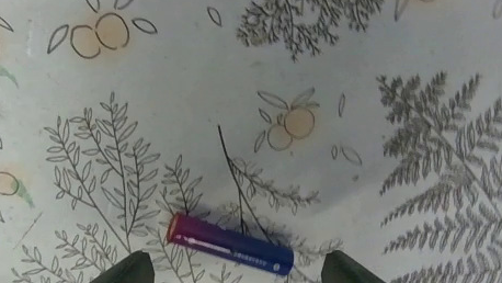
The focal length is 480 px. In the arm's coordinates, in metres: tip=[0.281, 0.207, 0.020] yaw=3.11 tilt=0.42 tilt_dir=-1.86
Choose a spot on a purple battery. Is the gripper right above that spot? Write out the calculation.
Purple battery: pixel (194, 234)
Spot straight below the gripper: (232, 236)
Error right in the image: about -0.013 m
Error up in the image: about 0.002 m
Image right, in the arm's axes = (cos(yaw), sin(yaw)) = (cos(3.11), sin(3.11)) = (-1.000, 0.032)
Image up, in the arm's axes = (-sin(yaw), cos(yaw)) = (-0.032, -1.000)
Move = error right * image right + error up * image up = -0.013 * (-1.000, 0.032) + 0.002 * (-0.032, -1.000) = (0.013, -0.002) m
New position = tip + move = (0.281, 0.207) + (0.013, -0.002) = (0.294, 0.205) m
Length of the move = sqrt(0.013^2 + (-0.002)^2) = 0.013 m
Lined up (within 0.02 m)? 0.013 < 0.02, so yes
